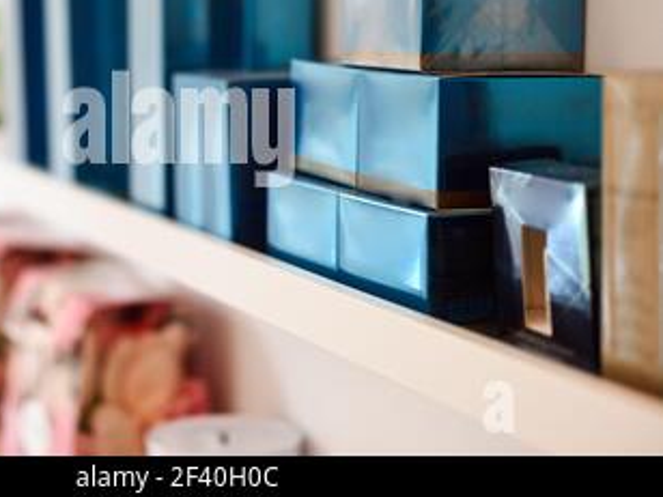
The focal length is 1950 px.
Input: What's the physical length of the cosmetic product box at pixel (438, 128), in inches? No need to be exact. Don't use digits.
Output: Six inches
Input: How far away from the viewer does the cosmetic product box at pixel (438, 128) sit, in inches? No need to be exact. Don't use digits.
Output: Thirty-nine inches
Input: How far does the stack of blue boxes at pixel (433, 115) lie from the point of view of this shot, in inches? No need to be exact. Don't use digits.
Output: Thirty-nine inches
